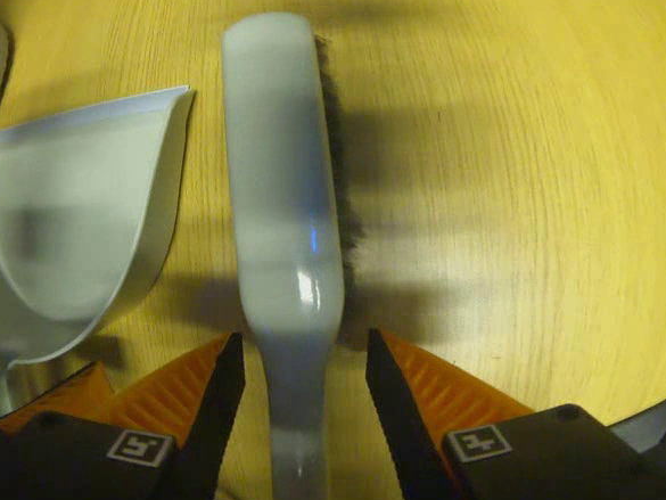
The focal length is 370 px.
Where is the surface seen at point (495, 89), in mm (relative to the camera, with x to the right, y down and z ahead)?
(74, -76, 134)

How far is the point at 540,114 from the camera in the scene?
5.33 inches

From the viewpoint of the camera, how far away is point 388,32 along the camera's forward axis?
0.130m

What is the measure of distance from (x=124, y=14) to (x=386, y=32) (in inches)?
5.30

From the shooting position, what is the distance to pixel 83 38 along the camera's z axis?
0.422 ft

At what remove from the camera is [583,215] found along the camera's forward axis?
142mm

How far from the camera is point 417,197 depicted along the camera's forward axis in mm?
143

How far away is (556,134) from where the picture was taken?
137 mm

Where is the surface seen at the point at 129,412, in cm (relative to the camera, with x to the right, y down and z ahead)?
(-4.9, 4.9, 7.3)

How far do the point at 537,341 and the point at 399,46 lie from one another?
0.165 metres

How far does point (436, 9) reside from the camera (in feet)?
0.416

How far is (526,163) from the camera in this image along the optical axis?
0.139 meters
